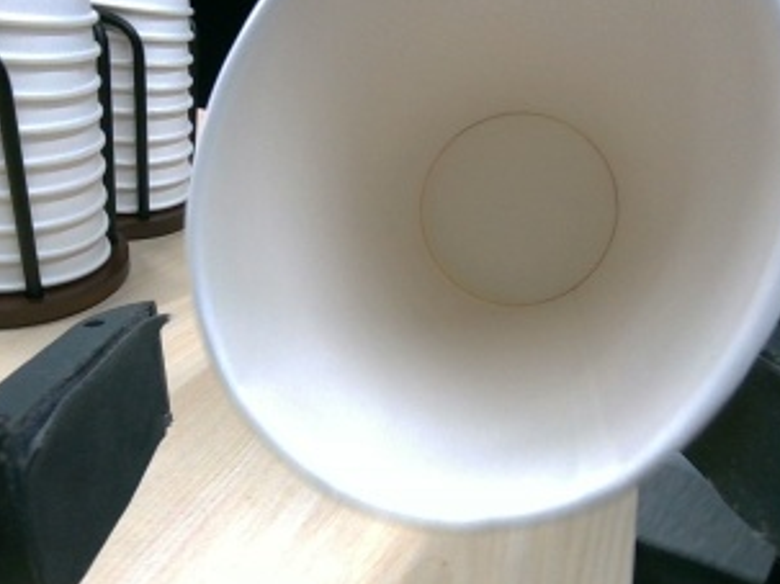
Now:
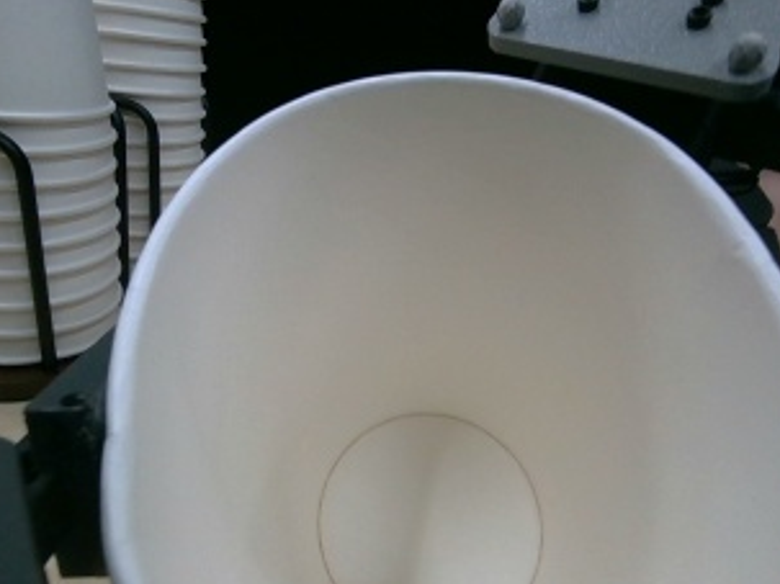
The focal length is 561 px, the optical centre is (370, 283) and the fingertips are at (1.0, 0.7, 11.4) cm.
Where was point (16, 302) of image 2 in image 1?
out of view
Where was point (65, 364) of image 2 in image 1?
[52, 292]
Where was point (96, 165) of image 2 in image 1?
[79, 80]
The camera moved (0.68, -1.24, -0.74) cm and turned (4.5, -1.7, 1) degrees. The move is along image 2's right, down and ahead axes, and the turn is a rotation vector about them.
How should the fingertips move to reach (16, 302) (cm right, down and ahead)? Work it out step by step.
Same point in image 1: out of view, so can't triangulate
Depth ≈ 25.6 cm
Right of the camera = (x - centre x) * depth / focal length = (16 - 370) * 25.6 / 561 = -16.2 cm
Down from the camera = (y - centre y) * depth / focal length = (302 - 283) * 25.6 / 561 = 0.9 cm
From the fingertips = (right, down, depth) - fingertips = (-16.2, 0.9, 25.6) - (1.0, 0.7, 11.4) = (-17.2, 0.2, 14.2) cm
Between the fingers? no
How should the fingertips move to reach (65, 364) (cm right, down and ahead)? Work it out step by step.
Same point in image 1: (52, 292)
Lens distortion: small
Without the rotation = (52, 292) rotated by (-4.5, 1.7, -1) degrees = (73, 341)
Shift in y = 341 - 364 = -23 px
Pixels from centre = 341 - 283 = 58 px
Depth = (focal length * move down - pixels from centre * move ahead) / shift = (561 * (-1.24) - 58 * (-0.74)) / (-23) = (-695.64 - (-42.92)) / (-23) = -652.72 / (-23) = 28.4 cm
Right of the camera ≈ -15.6 cm
Down from the camera ≈ 4.1 cm
From the fingertips = (right, down, depth) - fingertips = (-15.6, 4.1, 28.4) - (1.0, 0.7, 11.4) = (-16.6, 3.4, 17.0) cm
Between the fingers? no
